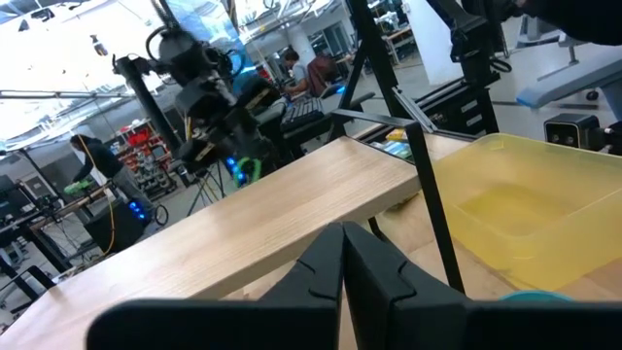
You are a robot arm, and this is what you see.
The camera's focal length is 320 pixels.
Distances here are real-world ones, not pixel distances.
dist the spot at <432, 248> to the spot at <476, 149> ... 5.5 in
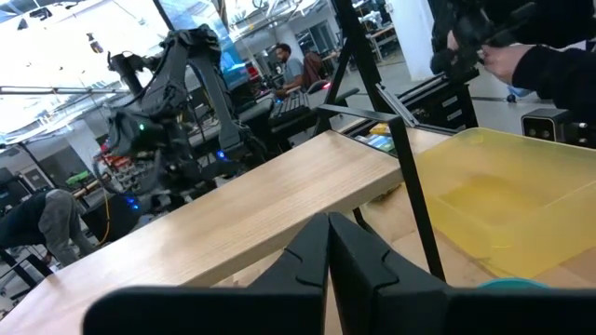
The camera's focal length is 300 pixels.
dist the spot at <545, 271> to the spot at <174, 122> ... 21.5 in
